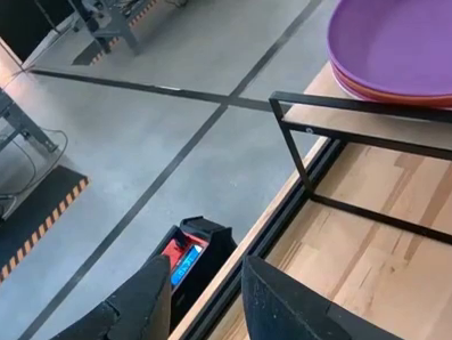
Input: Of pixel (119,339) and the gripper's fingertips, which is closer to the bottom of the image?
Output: pixel (119,339)
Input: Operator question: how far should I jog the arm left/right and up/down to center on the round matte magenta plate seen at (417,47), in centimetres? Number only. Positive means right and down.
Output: [19.6, -7.9]
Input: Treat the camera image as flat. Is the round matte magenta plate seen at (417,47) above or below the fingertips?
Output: above
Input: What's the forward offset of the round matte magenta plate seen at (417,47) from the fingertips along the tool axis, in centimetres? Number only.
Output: 24.8
